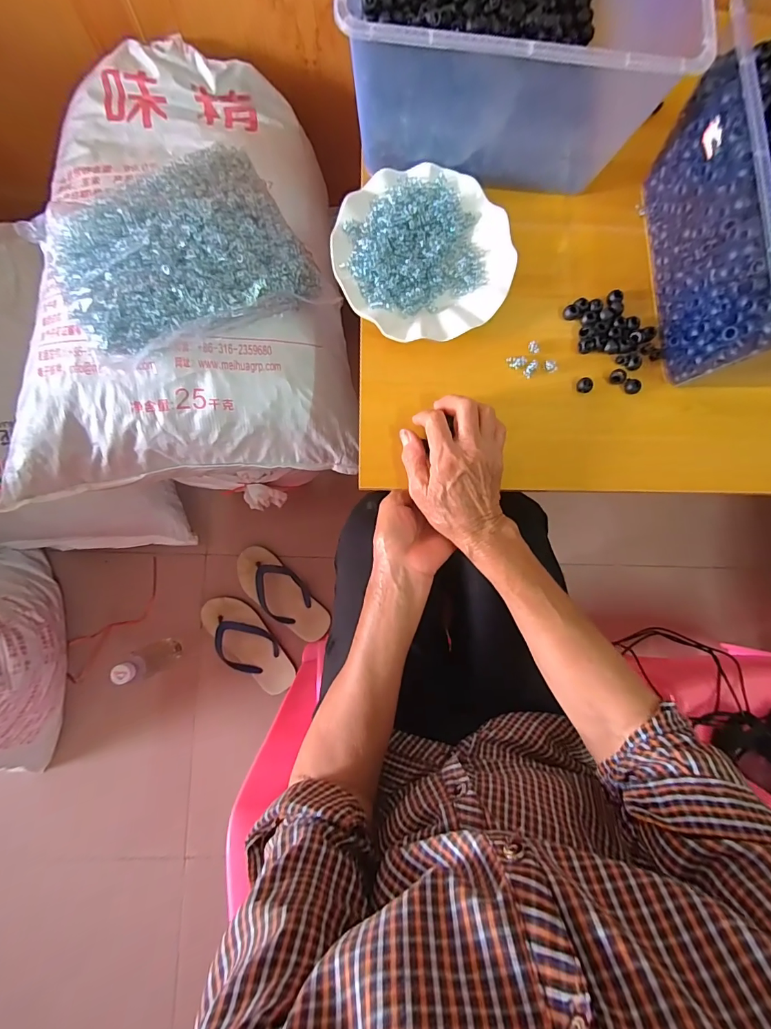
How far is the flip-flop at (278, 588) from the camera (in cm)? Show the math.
Opposite edges: (240, 553), (324, 637)
Physical span ≈ 24.7 cm
Span in pixels = √((324 − 240)² + (637 − 553)²) = 119 px
Focal length ≈ 410 px
Distance from the camera = focal length × physical span / span in pixels = 410 × 24.7 / 119 = 85.1 cm
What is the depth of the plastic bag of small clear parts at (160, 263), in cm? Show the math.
Opposite edges: (67, 317), (287, 222)
Physical span ≈ 27.3 cm
Span in pixels = √((287 − 67)² + (317 − 222)²) = 240 px
Distance from the camera = focal length × physical span / span in pixels = 410 × 27.3 / 240 = 46.6 cm
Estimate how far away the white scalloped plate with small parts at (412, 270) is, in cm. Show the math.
Opposite edges: (330, 255), (517, 255)
Physical span ≈ 19.5 cm
Span in pixels = 517 − 330 = 187 px
Distance from the camera = focal length × physical span / span in pixels = 410 × 19.5 / 187 = 42.8 cm
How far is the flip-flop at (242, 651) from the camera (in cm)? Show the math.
Opposite edges: (212, 598), (281, 694)
Physical span ≈ 24.2 cm
Span in pixels = √((281 − 212)² + (694 − 598)²) = 118 px
Distance from the camera = focal length × physical span / span in pixels = 410 × 24.2 / 118 = 84.1 cm
